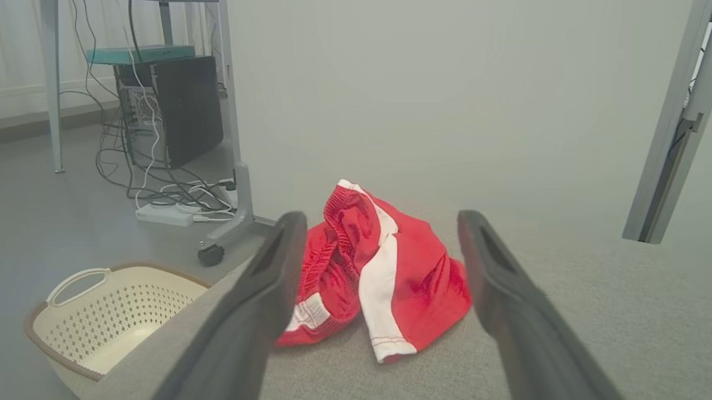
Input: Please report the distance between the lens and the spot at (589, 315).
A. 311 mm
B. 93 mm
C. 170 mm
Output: A. 311 mm
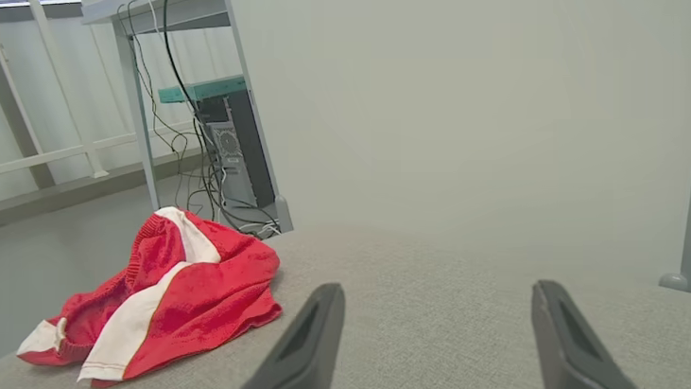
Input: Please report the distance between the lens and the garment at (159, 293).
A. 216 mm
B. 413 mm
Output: B. 413 mm
